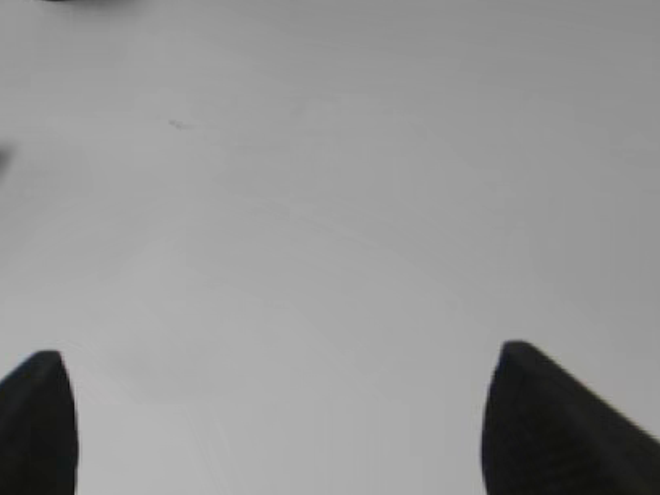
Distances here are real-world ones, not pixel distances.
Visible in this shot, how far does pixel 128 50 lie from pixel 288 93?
10.6cm

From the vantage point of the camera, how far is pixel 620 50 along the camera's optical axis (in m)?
0.508

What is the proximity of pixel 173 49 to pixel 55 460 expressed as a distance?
1.363 ft

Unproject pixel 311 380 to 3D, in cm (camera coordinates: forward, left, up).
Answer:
(35.0, 0.8, -5.9)

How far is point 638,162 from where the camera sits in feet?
1.462

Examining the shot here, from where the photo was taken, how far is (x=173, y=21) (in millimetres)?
507

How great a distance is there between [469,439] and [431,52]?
0.259 metres

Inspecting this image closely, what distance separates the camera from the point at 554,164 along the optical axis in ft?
1.452

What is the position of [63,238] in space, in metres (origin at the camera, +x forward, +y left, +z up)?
(0.391, 0.133, 0.004)

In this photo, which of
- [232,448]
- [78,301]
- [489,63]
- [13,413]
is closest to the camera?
[13,413]

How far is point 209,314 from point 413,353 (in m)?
0.096

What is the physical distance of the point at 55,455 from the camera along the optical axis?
108mm

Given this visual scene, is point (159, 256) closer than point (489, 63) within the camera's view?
Yes

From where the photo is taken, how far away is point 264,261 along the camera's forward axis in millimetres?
390

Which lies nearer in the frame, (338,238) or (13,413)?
(13,413)

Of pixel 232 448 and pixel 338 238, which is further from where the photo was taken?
pixel 338 238

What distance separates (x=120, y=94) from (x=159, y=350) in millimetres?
178

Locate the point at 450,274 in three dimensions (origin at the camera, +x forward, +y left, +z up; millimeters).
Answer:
(391, -59, -13)

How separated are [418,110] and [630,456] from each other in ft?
1.279

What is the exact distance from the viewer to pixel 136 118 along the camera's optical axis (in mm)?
448

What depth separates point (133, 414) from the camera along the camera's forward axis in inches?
13.20

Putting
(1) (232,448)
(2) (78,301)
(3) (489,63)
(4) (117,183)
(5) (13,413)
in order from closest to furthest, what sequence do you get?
1. (5) (13,413)
2. (1) (232,448)
3. (2) (78,301)
4. (4) (117,183)
5. (3) (489,63)

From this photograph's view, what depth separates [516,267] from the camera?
396 millimetres
